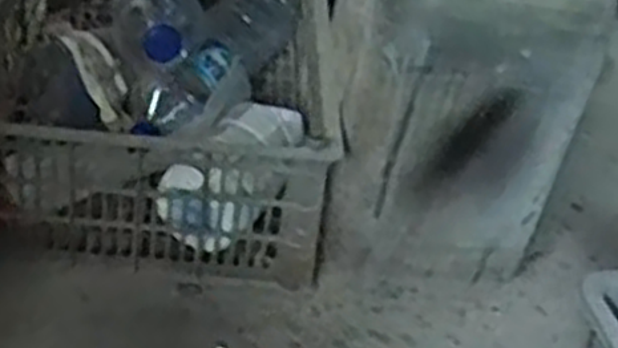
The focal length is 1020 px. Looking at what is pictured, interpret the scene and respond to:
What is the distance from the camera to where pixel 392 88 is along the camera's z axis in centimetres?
76.6

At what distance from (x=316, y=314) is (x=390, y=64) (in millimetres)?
233

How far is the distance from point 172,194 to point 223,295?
0.317 feet

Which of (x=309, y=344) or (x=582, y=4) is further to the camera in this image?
(x=309, y=344)

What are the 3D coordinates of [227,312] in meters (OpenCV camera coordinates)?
(-0.068, 0.116, 0.854)

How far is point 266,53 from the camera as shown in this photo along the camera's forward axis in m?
1.165

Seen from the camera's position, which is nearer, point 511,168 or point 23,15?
point 511,168

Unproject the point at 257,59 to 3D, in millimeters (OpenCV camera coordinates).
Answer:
(-57, -127, 1130)

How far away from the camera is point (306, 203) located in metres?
0.838

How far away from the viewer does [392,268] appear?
0.884m

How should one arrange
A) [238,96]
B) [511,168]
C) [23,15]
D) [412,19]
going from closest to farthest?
[412,19] < [511,168] < [238,96] < [23,15]

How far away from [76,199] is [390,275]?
27.7 cm

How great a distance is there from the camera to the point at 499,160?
0.824 m

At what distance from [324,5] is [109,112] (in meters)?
0.235

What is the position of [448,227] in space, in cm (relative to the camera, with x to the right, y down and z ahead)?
(11.5, 4.4, 86.0)

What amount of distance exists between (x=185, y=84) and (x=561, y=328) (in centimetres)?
41.6

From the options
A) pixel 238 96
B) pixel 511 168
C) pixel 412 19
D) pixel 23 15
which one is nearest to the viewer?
pixel 412 19

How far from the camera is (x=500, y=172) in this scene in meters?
0.831

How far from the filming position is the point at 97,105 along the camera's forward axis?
0.980 meters

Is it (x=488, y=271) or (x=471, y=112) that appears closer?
(x=471, y=112)

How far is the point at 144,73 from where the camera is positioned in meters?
0.999

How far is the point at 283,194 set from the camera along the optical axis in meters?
0.837

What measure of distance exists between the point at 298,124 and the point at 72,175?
212 mm
